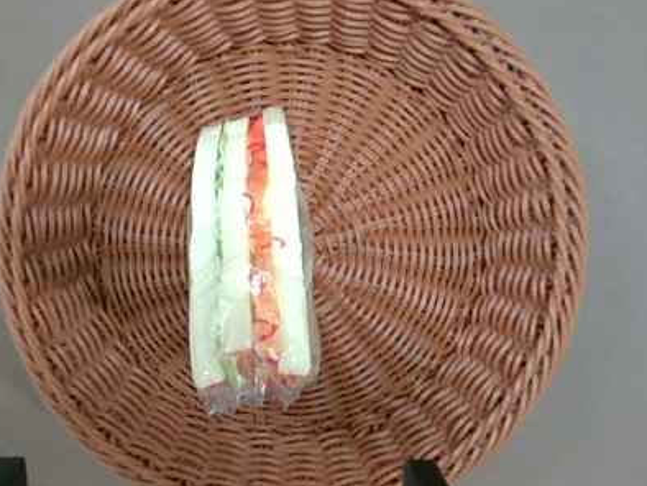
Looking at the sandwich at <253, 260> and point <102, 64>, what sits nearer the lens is the sandwich at <253, 260>.
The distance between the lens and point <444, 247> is 35.6 cm.
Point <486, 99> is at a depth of 32.2 cm.
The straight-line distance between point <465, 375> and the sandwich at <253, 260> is 15.4 cm.
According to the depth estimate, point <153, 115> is 34.5 cm from the camera.
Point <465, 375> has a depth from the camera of 35.1 cm.
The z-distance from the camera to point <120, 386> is 34.6 cm.
